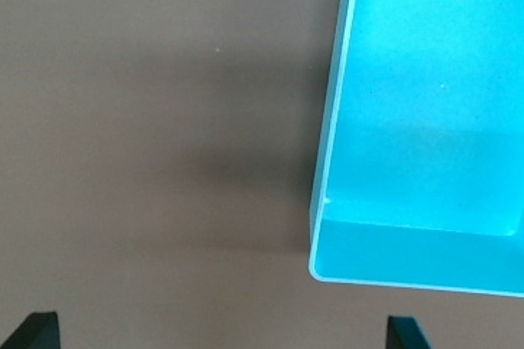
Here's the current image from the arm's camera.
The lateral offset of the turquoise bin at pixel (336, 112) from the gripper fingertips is 7.0 cm right.
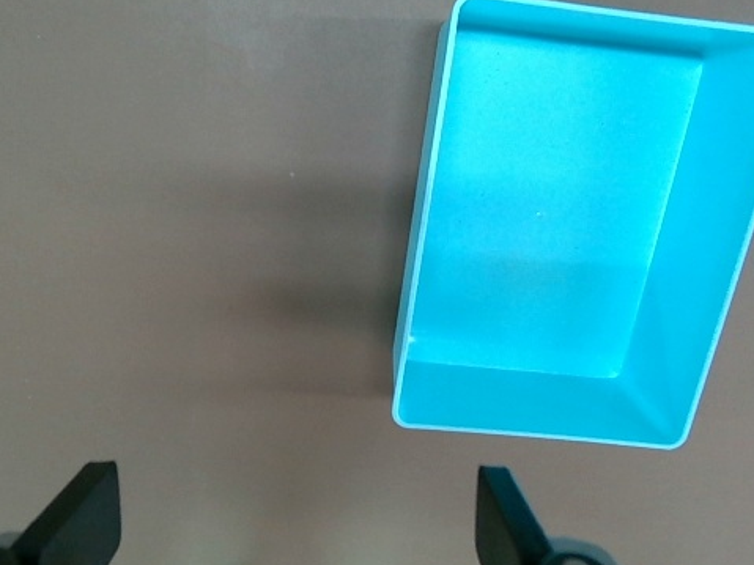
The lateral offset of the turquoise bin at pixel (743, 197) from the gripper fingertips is 30.2 cm right.
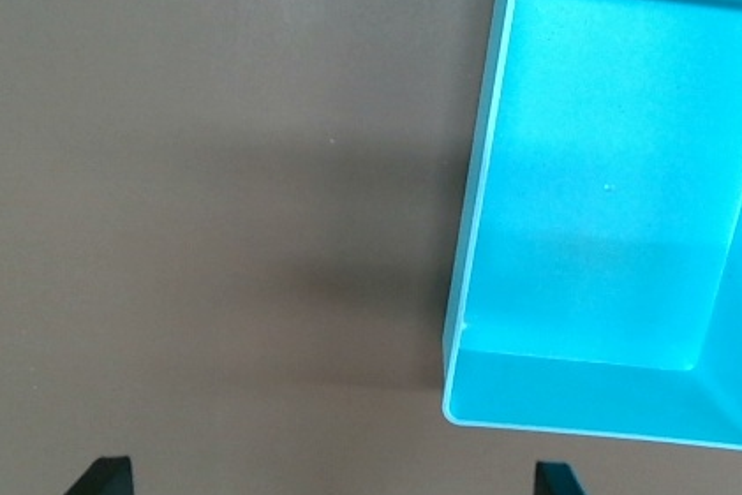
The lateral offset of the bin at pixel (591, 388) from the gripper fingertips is 17.7 cm right.
